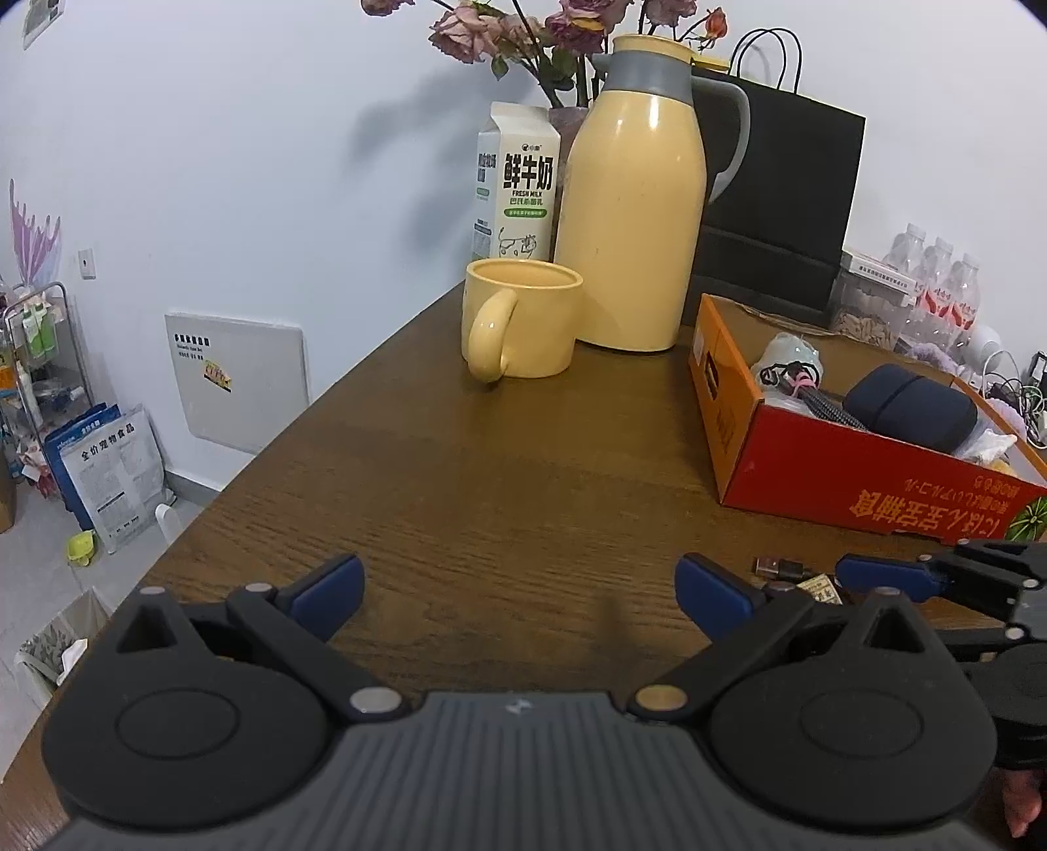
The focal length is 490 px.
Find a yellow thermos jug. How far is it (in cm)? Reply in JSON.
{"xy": [634, 184], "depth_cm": 38.1}
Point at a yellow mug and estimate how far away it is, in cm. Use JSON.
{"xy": [521, 308], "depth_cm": 35.3}
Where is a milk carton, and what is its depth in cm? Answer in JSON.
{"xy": [517, 148], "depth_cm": 45.9}
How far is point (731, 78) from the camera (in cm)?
42.3
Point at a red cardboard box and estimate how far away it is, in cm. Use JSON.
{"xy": [783, 462], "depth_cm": 24.6}
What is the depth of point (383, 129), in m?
0.63
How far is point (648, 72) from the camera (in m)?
0.34
